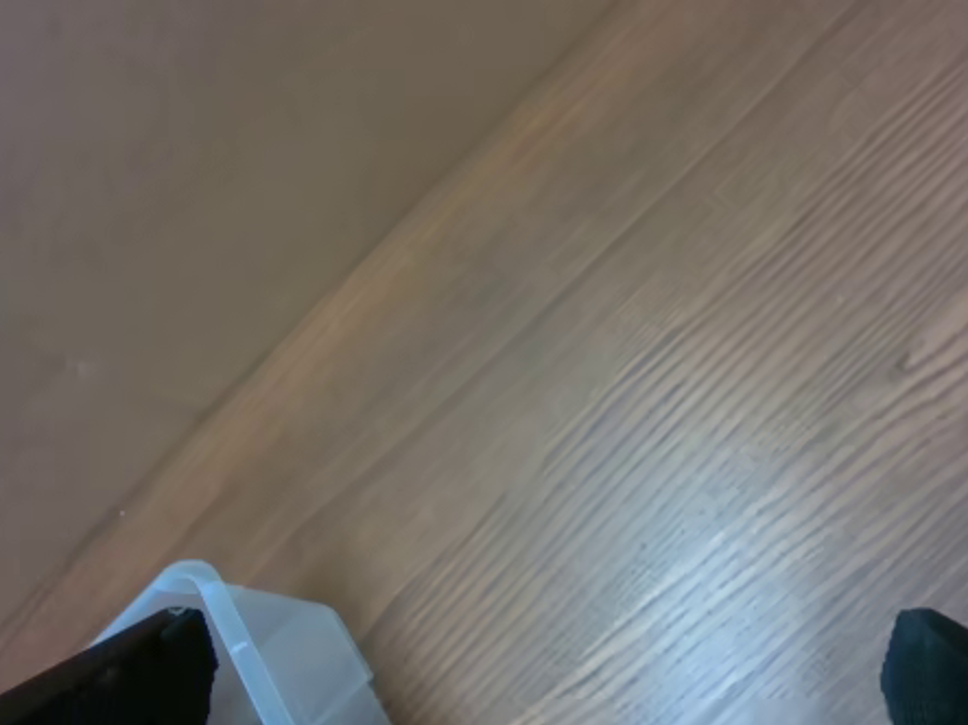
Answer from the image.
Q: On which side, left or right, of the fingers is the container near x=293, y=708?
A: left
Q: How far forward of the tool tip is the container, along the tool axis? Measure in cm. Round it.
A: roughly 20 centimeters
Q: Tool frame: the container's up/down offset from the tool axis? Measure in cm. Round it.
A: 24 centimeters down
